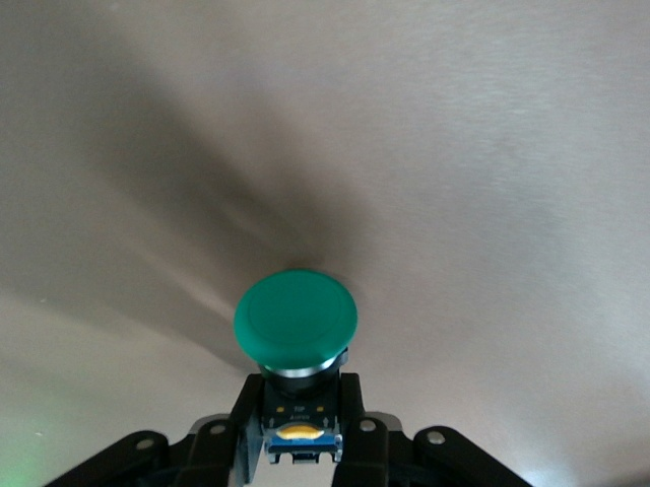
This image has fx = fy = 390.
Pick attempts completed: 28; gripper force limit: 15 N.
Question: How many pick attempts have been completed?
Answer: 28 pick attempts

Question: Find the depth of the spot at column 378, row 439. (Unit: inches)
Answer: Approximately 4.3 in.

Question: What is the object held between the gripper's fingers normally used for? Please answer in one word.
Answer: Pressing

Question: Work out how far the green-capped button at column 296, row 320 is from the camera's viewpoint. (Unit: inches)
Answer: 4.9 in from the camera.

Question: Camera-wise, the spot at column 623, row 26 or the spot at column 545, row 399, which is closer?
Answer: Looks like the spot at column 623, row 26.

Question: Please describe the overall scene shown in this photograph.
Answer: A black two-fingered gripper at the bottom of the view holds a push button with a round green cap and a dark body. Behind it is a plain, greyish surface with a soft sheen. Blurred shadows extend from the button towards the upper left.

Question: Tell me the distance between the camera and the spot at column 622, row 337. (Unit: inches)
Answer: 6.9 in, roughly.

